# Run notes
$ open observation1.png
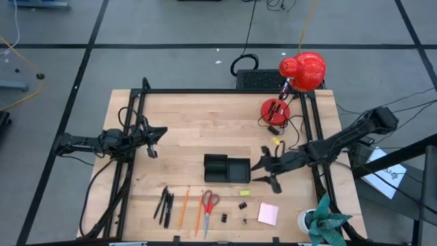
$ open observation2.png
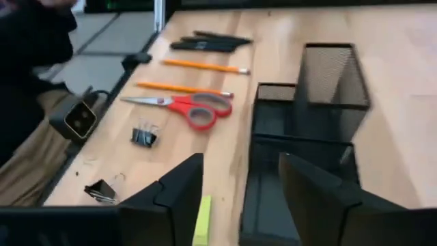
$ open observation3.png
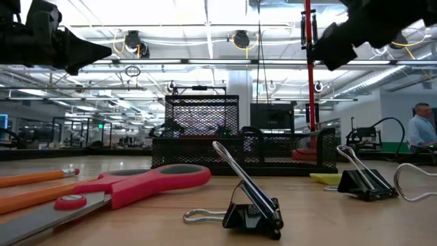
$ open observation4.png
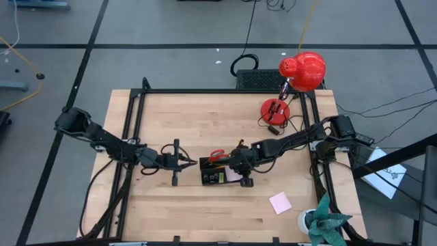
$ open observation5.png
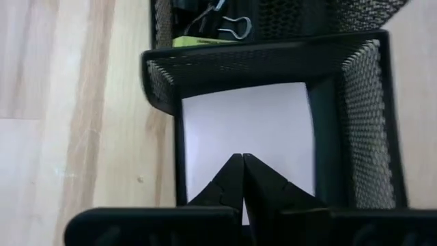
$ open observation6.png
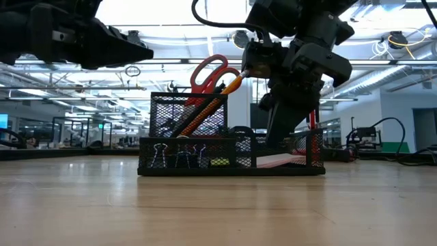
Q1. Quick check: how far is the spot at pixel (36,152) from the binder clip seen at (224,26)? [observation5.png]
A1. 14.2 cm

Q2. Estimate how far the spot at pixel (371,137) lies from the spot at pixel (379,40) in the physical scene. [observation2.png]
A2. 25.2 cm

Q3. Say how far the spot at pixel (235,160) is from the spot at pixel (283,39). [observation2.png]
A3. 30.6 cm

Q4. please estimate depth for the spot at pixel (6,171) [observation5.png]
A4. 14.0 cm

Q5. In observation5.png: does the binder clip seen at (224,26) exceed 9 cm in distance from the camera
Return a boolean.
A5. true

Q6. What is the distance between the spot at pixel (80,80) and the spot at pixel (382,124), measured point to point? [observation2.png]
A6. 231.8 cm

